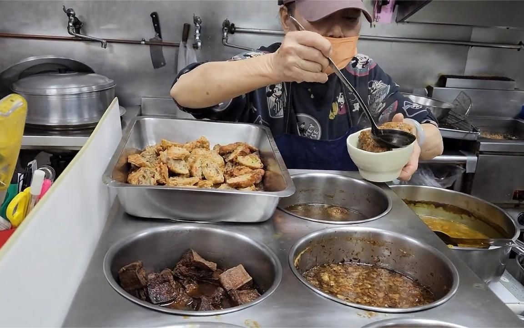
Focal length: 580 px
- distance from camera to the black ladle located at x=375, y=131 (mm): 1057
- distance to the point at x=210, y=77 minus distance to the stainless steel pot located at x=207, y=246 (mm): 202
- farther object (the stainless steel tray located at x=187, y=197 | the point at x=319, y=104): point at x=319, y=104
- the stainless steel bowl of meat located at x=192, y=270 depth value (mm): 884
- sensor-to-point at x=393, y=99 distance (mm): 1364
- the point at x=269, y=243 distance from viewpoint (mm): 896
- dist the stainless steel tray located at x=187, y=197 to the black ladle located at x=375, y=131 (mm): 377
